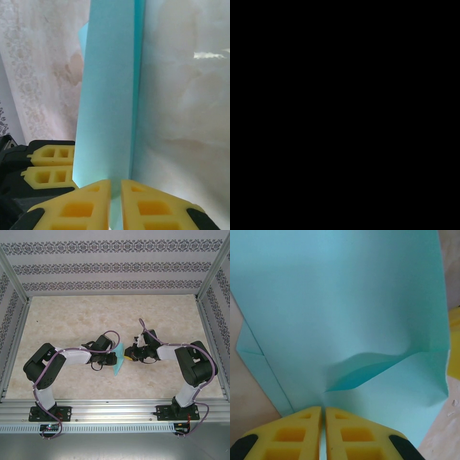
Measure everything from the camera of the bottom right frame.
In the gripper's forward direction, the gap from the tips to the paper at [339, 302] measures 2 cm.
